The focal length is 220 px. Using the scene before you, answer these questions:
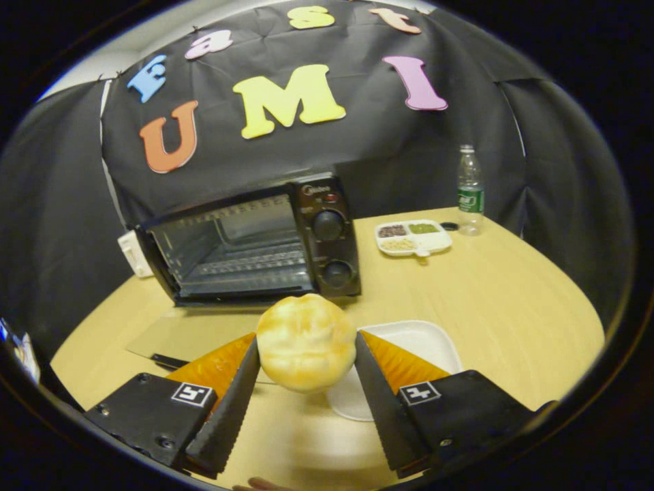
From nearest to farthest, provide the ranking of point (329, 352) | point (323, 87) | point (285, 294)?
1. point (329, 352)
2. point (285, 294)
3. point (323, 87)

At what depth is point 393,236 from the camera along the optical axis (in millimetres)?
478

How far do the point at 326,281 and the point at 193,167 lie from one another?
2.279 feet

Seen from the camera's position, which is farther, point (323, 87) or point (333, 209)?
point (323, 87)

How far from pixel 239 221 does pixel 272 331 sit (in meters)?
0.441

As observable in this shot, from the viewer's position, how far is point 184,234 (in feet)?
1.132

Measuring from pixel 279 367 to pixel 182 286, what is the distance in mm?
322

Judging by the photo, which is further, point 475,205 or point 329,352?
point 475,205

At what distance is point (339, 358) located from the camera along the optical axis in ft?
0.370

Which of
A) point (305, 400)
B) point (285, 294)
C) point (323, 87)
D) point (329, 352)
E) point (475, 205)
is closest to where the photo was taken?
point (329, 352)

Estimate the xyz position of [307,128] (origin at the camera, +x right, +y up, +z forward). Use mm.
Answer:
(-52, 427, 608)

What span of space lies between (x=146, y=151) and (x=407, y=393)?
1.007m

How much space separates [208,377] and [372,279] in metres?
0.327

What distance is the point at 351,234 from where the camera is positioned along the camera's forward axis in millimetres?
269

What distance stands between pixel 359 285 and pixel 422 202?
52.3 centimetres

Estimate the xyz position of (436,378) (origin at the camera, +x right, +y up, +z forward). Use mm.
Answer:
(55, -71, 77)

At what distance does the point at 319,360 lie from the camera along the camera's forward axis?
10.7 cm

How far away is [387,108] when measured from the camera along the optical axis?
557 mm

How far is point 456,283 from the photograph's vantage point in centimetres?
31.0

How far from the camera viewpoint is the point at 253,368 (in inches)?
4.05

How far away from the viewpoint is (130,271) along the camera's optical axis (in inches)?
27.72

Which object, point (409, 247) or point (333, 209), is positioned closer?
point (333, 209)

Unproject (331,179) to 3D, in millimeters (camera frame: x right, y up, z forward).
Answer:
(6, 84, 237)
